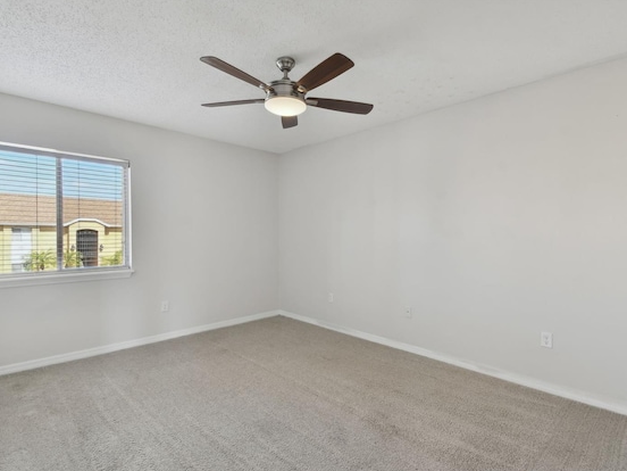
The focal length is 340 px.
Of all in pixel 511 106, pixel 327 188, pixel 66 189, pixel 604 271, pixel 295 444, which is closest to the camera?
pixel 295 444

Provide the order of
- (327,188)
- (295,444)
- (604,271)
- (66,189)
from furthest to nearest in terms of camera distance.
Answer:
(327,188), (66,189), (604,271), (295,444)

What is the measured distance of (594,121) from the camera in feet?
7.89

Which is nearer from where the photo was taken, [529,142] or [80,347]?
[529,142]

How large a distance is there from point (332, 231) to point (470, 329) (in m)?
1.98

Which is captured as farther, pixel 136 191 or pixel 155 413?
pixel 136 191

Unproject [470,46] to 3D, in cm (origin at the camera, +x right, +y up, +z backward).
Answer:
(103, 123, -218)

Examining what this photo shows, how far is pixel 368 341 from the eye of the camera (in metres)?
3.81

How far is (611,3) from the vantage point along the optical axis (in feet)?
5.81

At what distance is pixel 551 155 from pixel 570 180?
9.5 inches

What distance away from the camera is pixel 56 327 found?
10.5 feet

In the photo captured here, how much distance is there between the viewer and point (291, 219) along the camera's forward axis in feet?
16.1

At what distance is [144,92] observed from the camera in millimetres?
2893

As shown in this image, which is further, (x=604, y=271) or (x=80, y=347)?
(x=80, y=347)

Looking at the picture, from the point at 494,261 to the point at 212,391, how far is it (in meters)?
2.58

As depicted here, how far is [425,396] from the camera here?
2.53 metres

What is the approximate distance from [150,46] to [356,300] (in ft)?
10.4

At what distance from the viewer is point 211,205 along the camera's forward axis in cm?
433

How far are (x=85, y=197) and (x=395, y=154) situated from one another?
3246mm

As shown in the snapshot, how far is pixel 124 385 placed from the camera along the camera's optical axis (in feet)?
8.97

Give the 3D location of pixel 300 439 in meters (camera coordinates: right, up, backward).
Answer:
(-0.08, -1.22, -2.00)

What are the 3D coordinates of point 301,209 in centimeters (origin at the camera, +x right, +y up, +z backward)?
(-16, 36, -474)

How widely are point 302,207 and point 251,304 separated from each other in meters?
1.54
